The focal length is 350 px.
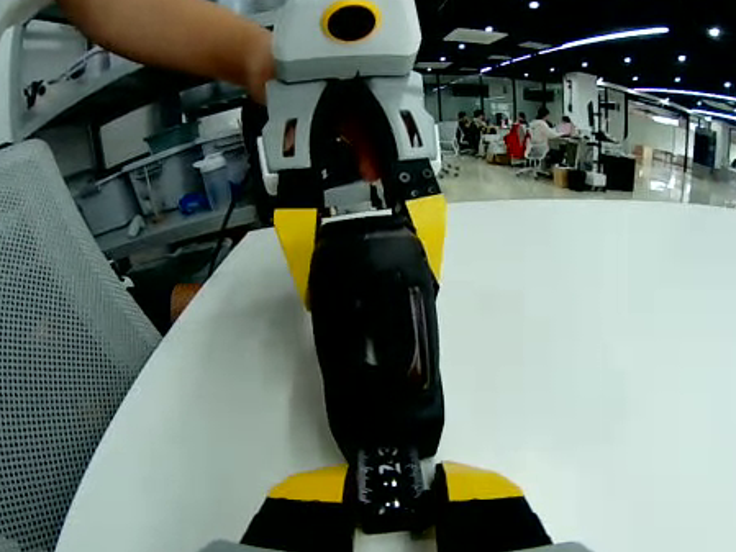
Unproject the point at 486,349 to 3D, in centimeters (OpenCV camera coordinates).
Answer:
(6.6, 4.1, 18.4)

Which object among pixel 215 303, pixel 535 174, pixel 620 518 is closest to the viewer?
pixel 620 518

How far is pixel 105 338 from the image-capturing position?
0.645ft

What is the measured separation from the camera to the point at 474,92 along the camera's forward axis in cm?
521.0

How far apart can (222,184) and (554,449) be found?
3.633ft

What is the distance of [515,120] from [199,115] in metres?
4.906

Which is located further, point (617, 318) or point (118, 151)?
point (118, 151)

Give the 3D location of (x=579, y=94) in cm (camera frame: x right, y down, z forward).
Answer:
(354.8, -327.3, 459.8)

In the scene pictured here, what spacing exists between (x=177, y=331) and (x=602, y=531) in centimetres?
29.4

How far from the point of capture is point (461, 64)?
16.766 feet

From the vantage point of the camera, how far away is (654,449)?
97 millimetres

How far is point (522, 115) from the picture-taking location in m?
4.820

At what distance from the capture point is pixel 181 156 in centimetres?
110.3

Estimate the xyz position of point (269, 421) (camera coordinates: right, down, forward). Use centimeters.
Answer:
(-4.9, 7.0, 15.3)

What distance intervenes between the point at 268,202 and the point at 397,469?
96.4 centimetres

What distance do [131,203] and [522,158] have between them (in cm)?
488.4

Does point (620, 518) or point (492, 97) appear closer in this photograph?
point (620, 518)

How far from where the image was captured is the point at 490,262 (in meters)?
0.290

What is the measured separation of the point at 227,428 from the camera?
15.0cm

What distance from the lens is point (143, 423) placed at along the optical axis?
0.505 feet

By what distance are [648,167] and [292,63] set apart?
606.4 centimetres

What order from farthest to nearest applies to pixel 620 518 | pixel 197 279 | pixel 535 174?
1. pixel 535 174
2. pixel 197 279
3. pixel 620 518

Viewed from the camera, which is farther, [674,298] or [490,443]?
[674,298]
